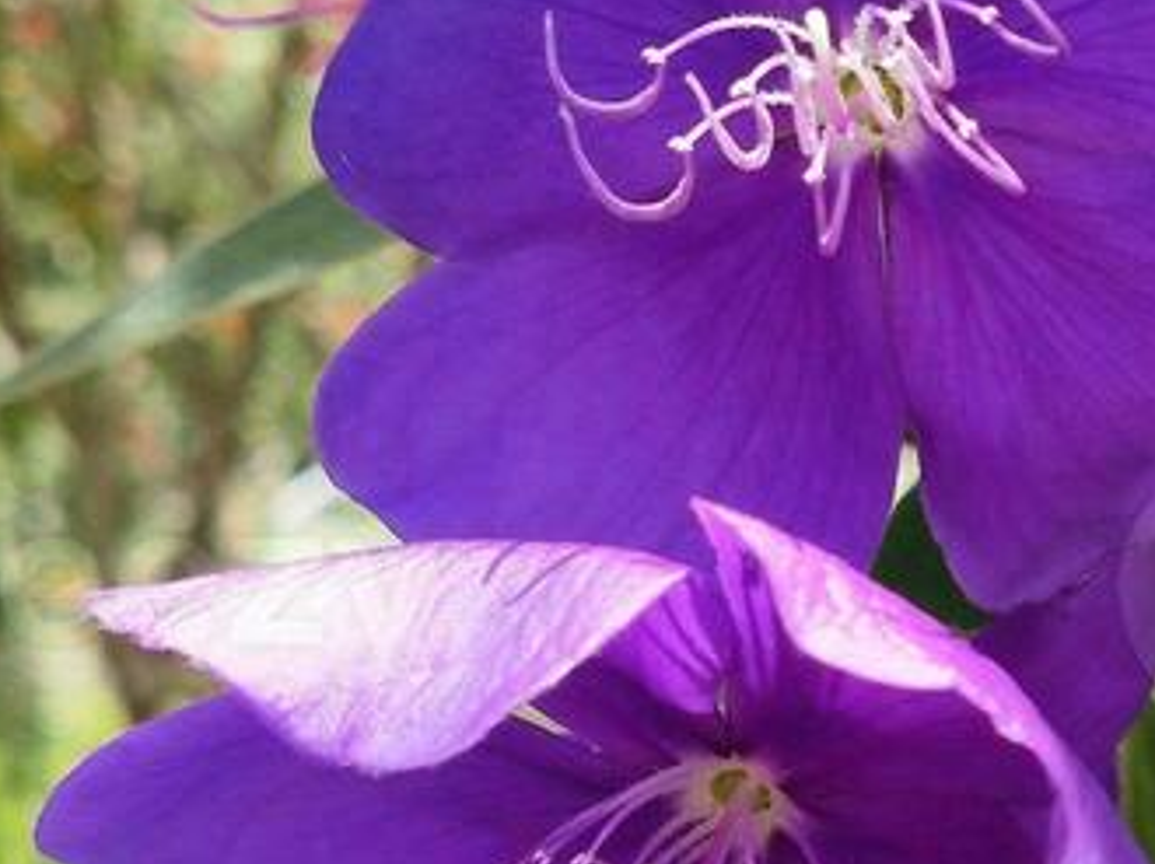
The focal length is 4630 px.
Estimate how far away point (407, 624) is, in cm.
29.7
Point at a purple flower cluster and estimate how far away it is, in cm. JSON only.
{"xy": [981, 309], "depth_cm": 33.2}
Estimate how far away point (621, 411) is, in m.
0.326
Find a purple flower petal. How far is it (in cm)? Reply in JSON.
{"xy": [628, 390], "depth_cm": 32.6}
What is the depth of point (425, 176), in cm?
33.5
